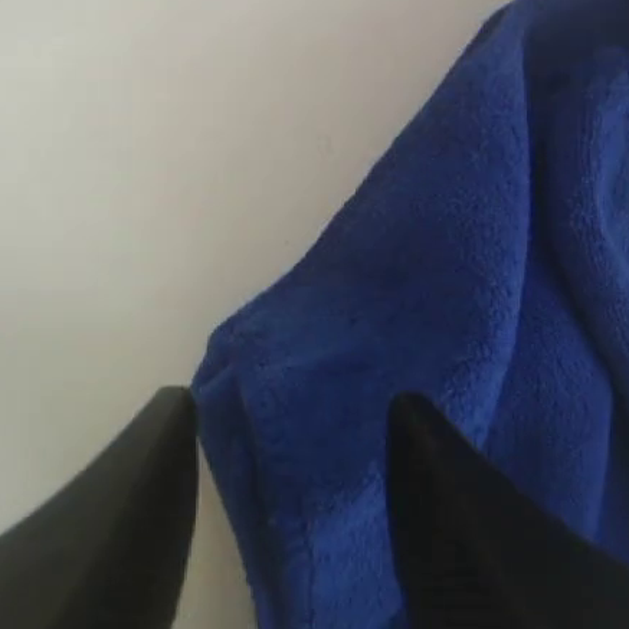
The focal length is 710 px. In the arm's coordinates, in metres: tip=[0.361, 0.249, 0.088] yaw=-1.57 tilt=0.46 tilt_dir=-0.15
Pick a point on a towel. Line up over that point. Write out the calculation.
Towel: at (534, 265)
Where the gripper would land: (276, 423)
Error right in the picture ≈ 0.062 m
Error up in the picture ≈ 0.036 m
Picture right, in the arm's axes = (cos(yaw), sin(yaw)) = (cos(-1.57), sin(-1.57)) = (0.001, -1.000)
Picture up, in the arm's axes = (-sin(yaw), cos(yaw)) = (1.000, 0.001)
Move = error right * picture right + error up * picture up = 0.062 * (0.001, -1.000) + 0.036 * (1.000, 0.001) = (0.036, -0.062) m
Target = tip + move = (0.361, 0.249) + (0.036, -0.062) = (0.397, 0.187) m
Length of the move = sqrt(0.036^2 + (-0.062)^2) = 0.072 m
Lined up before the move (within 0.02 m)? 0.072 >= 0.02, so no
